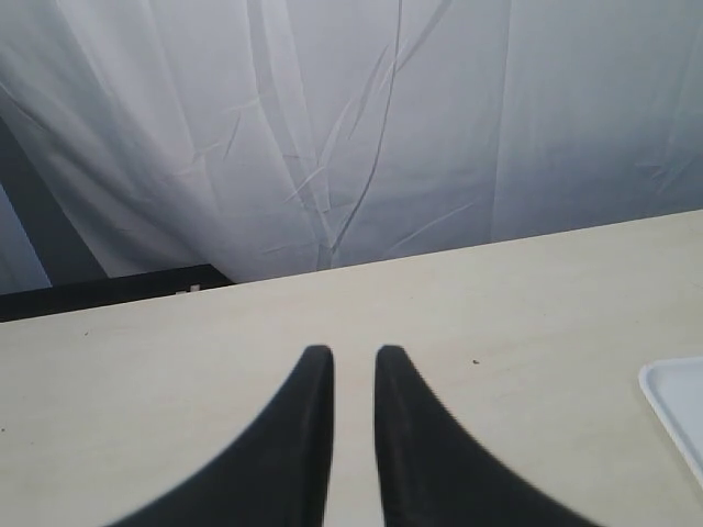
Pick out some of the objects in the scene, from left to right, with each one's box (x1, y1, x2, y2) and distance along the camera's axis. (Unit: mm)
white curtain: [0, 0, 703, 280]; 705 mm
white plastic tray: [639, 357, 703, 486]; 479 mm

